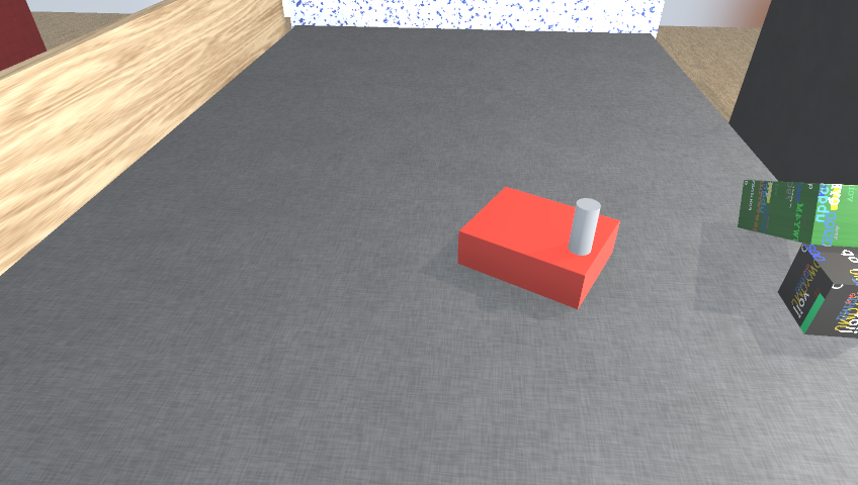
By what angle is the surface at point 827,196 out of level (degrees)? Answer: 62 degrees
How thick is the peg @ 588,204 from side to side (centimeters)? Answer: 1.9cm
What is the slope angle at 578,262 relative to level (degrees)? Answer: 0 degrees
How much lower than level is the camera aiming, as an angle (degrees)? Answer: 36 degrees
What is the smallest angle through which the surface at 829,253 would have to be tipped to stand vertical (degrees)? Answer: 90 degrees
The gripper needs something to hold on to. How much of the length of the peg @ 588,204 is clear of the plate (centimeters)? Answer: 4.4cm
